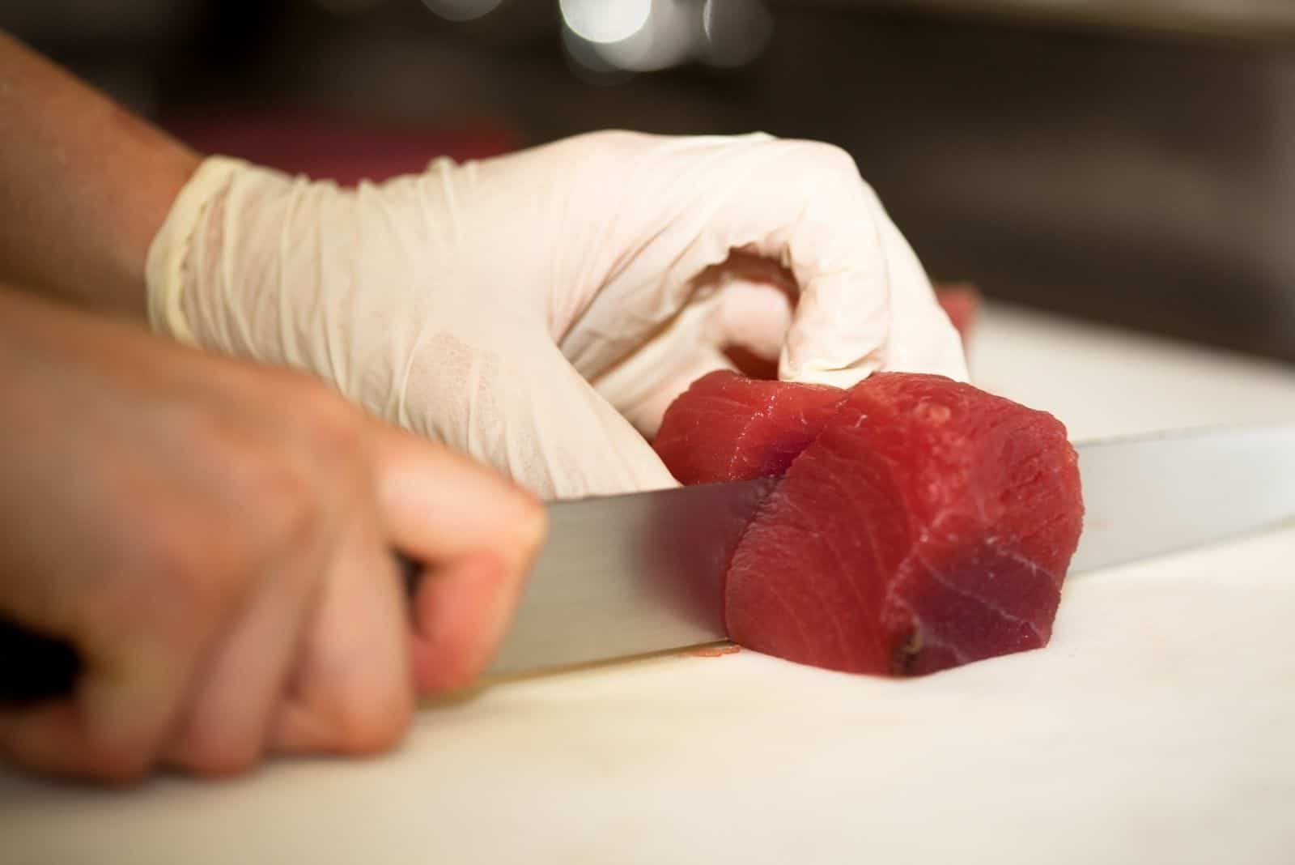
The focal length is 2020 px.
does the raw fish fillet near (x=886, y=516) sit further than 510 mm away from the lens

No

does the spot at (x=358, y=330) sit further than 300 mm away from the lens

Yes

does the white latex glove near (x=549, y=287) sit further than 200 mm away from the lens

Yes

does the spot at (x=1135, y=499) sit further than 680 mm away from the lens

No

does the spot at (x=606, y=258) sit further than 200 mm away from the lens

Yes

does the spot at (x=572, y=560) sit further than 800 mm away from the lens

No

